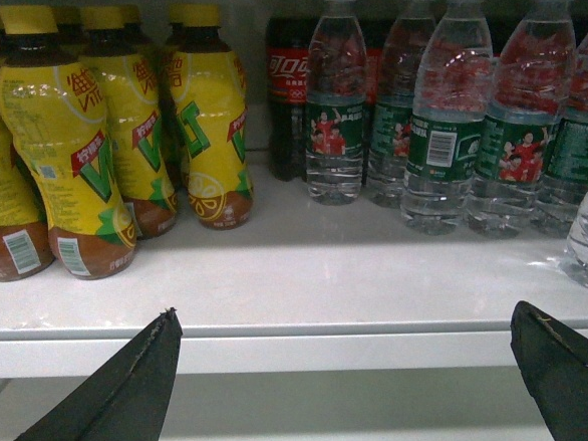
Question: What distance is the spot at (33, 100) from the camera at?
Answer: In camera coordinates, the spot at (33, 100) has a depth of 26.5 cm.

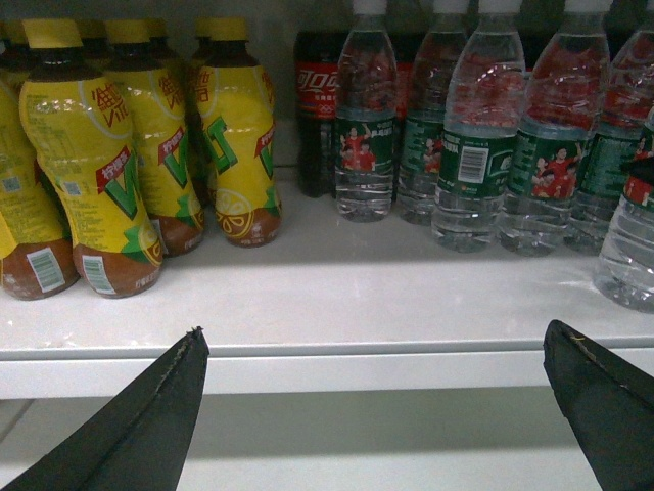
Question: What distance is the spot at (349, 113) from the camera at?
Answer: In camera coordinates, the spot at (349, 113) has a depth of 41.0 cm.

